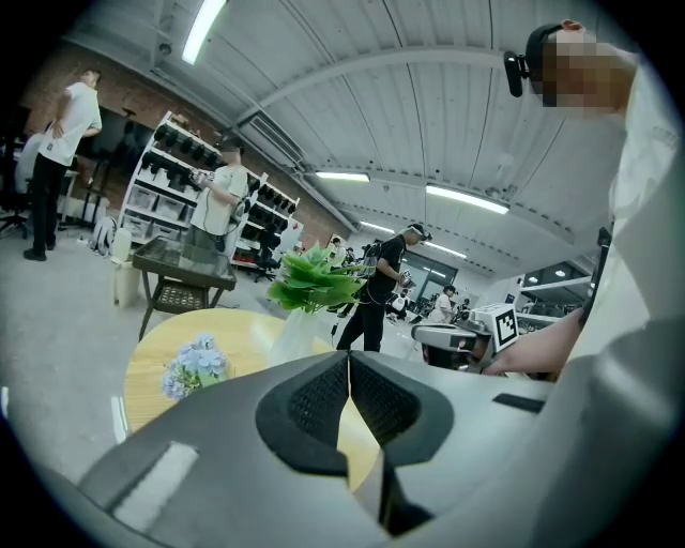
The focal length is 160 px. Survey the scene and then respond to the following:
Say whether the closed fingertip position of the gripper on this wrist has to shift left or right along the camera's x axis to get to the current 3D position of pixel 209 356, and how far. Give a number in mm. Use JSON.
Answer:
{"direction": "left", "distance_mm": 237}

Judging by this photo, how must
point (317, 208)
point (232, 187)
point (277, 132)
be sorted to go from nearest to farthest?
point (232, 187) < point (277, 132) < point (317, 208)

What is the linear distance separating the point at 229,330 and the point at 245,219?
3039 mm

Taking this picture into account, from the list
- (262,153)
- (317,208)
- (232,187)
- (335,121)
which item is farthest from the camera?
(317,208)

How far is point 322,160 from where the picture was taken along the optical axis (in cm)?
311.0

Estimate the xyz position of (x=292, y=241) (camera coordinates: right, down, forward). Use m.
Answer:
(-1.313, -0.766, 3.931)

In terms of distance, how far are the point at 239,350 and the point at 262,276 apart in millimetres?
3293

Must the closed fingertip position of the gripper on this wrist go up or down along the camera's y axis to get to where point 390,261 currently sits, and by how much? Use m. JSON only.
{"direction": "up", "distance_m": 0.141}

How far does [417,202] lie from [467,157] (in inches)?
66.61

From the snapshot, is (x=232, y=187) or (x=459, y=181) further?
(x=459, y=181)

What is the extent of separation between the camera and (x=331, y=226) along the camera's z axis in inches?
220.69

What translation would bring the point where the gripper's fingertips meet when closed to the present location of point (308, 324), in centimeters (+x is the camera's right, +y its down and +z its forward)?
(-7.0, 3.8, 15.7)

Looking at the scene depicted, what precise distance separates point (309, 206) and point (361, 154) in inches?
97.38

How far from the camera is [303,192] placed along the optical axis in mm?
4197

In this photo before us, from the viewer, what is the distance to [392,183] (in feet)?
8.647

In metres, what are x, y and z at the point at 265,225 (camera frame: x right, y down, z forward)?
(-1.650, -0.973, 3.125)

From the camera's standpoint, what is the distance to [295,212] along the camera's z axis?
4253mm

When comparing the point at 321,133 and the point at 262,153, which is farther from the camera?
the point at 262,153

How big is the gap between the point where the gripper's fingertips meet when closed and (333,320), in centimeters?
289.4

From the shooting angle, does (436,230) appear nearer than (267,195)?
No

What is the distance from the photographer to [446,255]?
14.620ft

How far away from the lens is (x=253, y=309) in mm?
1928

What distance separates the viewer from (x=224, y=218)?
1.305m

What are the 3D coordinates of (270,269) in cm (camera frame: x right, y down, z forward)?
(-165.5, -5.7, 340.3)

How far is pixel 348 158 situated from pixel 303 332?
3.388 meters

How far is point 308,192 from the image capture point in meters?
4.219

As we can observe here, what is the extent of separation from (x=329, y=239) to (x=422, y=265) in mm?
3282
